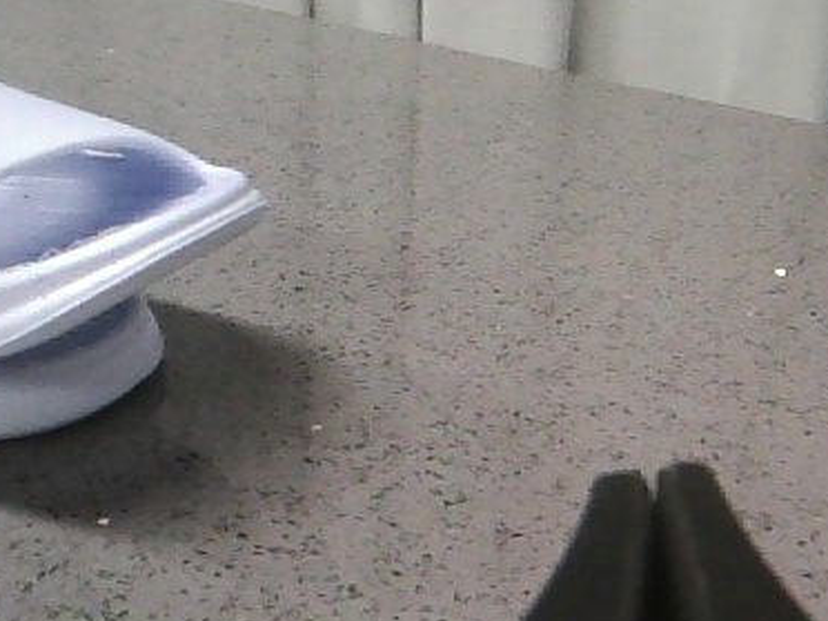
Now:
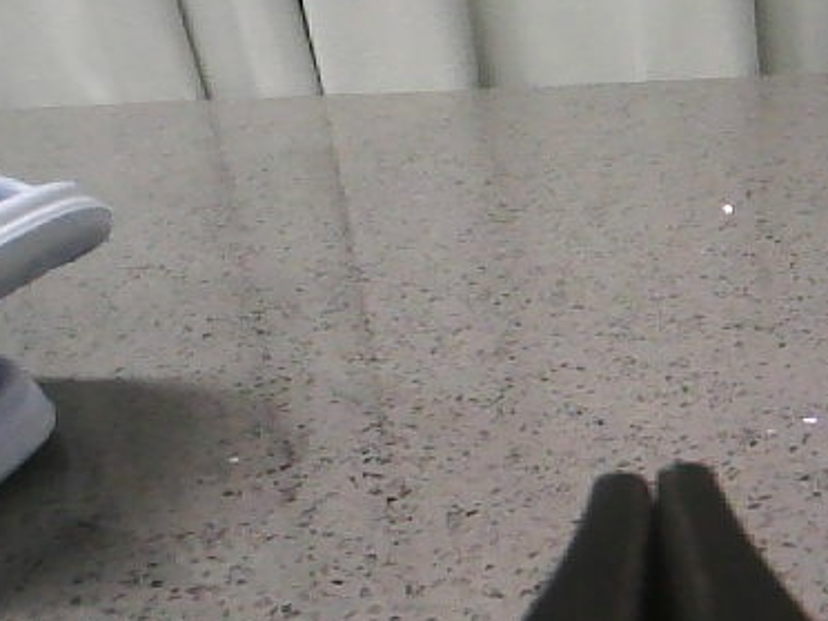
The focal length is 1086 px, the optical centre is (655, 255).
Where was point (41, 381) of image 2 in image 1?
[152, 306]
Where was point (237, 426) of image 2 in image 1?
[319, 393]
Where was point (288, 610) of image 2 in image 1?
[353, 591]
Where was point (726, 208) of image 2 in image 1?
[779, 270]
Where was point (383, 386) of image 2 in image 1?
[451, 384]
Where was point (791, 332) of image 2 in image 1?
[818, 421]
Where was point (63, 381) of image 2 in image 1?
[169, 306]
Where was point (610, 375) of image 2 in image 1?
[653, 425]
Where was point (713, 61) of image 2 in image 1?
[791, 100]
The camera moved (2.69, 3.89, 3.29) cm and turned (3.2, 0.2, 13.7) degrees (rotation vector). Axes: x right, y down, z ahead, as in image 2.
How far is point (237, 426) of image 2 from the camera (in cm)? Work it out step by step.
In image 1: (319, 393)
Lens distortion: small
Corrected for the turn = (319, 393) rotated by (-3.2, -0.2, -13.7) degrees = (361, 532)
Disparity in x = 361 - 237 = 124 px
Pixels from centre = 361 - 655 = -294 px
Depth = (focal length * move right - pixels from centre * move ahead) / disparity = (1086 * 2.69 - (-294) * 3.29) / 124 = (2921.34 - (-967.26)) / 124 = 3888.6 / 124 = 31.4 cm
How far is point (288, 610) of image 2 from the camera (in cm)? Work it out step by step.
In image 1: (353, 591)
Lens distortion: small
Corrected for the turn = (353, 591) rotated by (-3.2, -0.2, -13.7) degrees = (440, 723)
Disparity in x = 440 - 288 = 152 px
Pixels from centre = 440 - 655 = -215 px
Depth = (focal length * move right - pixels from centre * move ahead) / disparity = (1086 * 2.69 - (-215) * 3.29) / 152 = (2921.34 - (-707.35)) / 152 = 3628.69 / 152 = 23.9 cm
